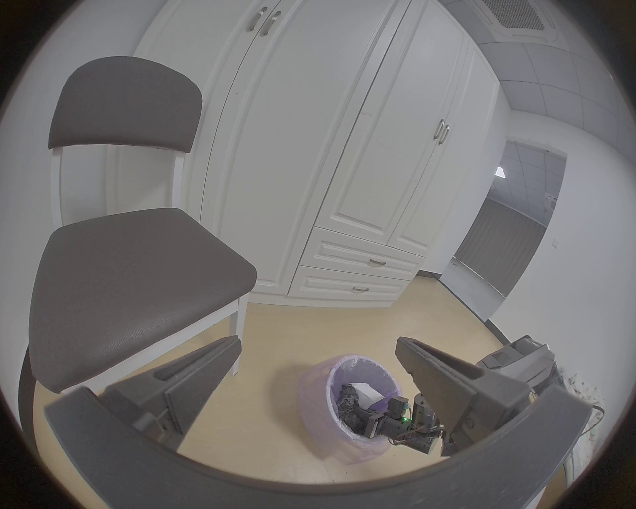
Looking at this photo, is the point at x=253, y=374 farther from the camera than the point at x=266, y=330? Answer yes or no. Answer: No
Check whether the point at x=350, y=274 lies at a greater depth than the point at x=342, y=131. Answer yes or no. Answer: Yes
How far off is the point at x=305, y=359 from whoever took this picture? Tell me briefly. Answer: Looks like 622 mm.
